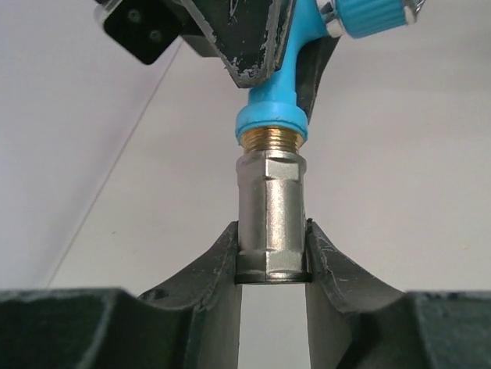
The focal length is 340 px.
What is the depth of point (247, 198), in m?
0.119
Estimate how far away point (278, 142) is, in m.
0.119
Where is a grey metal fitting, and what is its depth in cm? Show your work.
Pixel: (271, 263)
Opposite edges: (272, 150), (272, 283)
Span in pixels = 283 - 150 = 133 px
Actual span ~ 4.5 cm
Distance = focal length * actual span / span in pixels = 340 * 4.5 / 133 = 11.5 cm
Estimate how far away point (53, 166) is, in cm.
61.2
